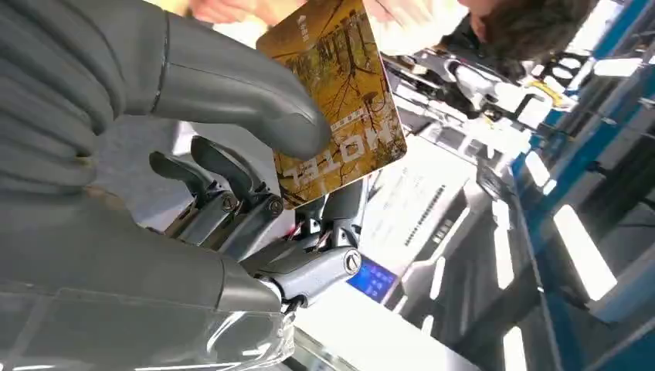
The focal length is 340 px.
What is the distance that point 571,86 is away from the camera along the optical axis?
1.794m

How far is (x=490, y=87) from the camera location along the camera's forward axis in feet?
6.017

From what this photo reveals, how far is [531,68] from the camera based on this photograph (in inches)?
71.75
